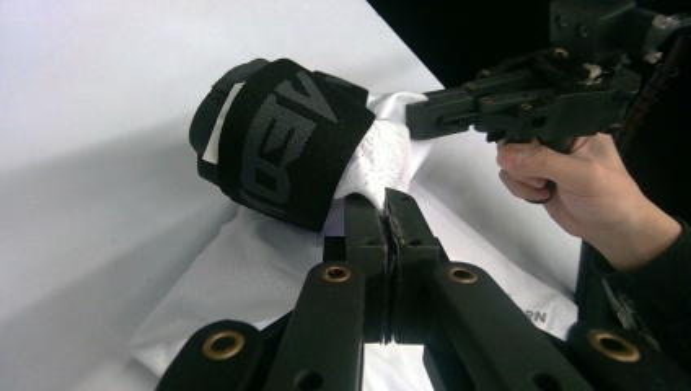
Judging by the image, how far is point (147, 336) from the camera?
0.449ft

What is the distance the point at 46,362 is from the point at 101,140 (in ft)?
0.31

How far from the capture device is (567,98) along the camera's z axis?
199mm

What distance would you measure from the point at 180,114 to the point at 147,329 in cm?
11.5

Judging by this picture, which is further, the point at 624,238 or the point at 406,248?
the point at 624,238

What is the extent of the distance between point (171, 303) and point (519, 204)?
13.76 inches

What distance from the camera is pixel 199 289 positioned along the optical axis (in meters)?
0.15

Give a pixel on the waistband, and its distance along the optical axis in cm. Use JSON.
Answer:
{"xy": [281, 139], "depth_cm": 9.6}

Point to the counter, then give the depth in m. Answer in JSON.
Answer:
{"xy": [90, 98], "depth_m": 0.172}

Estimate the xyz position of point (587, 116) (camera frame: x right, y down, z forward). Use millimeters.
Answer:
(143, -47, 207)

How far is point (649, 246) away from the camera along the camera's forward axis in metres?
0.26

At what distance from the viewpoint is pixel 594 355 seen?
53mm

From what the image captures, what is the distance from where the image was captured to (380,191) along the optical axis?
11.2cm

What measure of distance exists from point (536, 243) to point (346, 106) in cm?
33.3

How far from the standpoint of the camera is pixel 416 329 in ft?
0.27

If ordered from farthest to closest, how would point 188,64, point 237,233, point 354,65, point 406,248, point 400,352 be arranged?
point 354,65 > point 188,64 > point 400,352 > point 237,233 > point 406,248

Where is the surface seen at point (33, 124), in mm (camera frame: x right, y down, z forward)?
(-136, -31, 152)

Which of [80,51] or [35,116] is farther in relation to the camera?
[80,51]

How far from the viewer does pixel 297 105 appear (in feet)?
0.30
